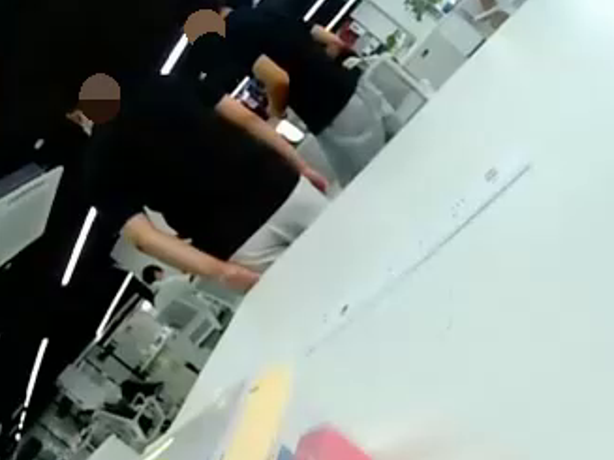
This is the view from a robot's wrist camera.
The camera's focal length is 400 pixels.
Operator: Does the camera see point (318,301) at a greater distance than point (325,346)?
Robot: yes
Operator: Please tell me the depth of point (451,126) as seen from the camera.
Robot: 57.6 cm
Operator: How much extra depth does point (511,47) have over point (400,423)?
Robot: 34.9 cm
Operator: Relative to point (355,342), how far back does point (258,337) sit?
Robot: 30.8 cm
